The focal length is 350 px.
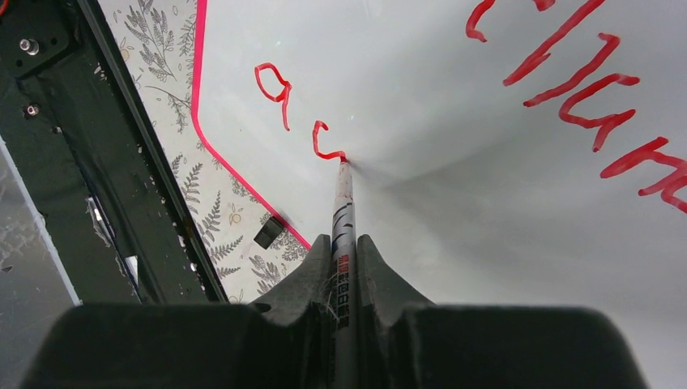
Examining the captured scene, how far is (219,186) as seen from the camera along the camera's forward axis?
11.87 inches

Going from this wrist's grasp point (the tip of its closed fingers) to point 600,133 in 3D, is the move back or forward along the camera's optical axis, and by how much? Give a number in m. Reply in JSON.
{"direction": "back", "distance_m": 0.029}

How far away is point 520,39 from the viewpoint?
11.8 cm

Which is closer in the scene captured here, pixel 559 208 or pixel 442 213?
pixel 559 208

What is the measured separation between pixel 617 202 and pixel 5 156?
46.6 cm

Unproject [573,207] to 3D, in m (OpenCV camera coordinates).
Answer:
(0.090, 0.003, 0.138)

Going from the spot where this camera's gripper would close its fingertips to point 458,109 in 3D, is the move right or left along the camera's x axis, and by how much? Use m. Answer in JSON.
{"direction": "right", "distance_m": 0.047}

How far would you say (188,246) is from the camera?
310 millimetres

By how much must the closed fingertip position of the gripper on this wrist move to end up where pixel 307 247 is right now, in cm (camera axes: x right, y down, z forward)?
(-2.9, 1.9, 12.0)

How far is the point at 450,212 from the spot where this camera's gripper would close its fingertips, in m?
0.061

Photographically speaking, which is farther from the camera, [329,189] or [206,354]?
[329,189]

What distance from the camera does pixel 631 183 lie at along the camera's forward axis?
12.3 cm

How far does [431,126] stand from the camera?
0.156m

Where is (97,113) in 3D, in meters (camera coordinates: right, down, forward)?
(-0.223, -0.076, 0.310)

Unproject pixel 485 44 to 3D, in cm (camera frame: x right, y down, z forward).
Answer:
(5.0, -5.6, 12.5)

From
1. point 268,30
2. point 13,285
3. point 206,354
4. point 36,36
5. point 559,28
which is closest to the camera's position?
point 206,354

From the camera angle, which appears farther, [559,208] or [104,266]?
[104,266]

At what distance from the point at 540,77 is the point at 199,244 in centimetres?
28.6

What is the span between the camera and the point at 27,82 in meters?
0.316

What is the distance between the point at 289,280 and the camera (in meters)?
0.092

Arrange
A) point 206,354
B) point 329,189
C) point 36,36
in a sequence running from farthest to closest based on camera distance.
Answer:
point 36,36, point 329,189, point 206,354

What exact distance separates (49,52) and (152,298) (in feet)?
0.777

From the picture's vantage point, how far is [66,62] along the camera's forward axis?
311mm

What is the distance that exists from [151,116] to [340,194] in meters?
0.230

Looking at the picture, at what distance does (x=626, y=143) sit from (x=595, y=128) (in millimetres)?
11

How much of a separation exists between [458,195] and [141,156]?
27.7cm

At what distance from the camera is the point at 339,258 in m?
0.112
